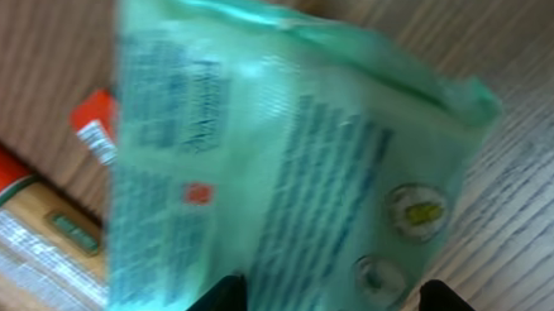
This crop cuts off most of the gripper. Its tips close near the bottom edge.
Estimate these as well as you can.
Which way and how far, on each of its three axes, should the hand travel to reach the packet at 299,138, in centimetres?
=> Looks like 0.7 cm to the left, 4.1 cm up and 0.1 cm back.
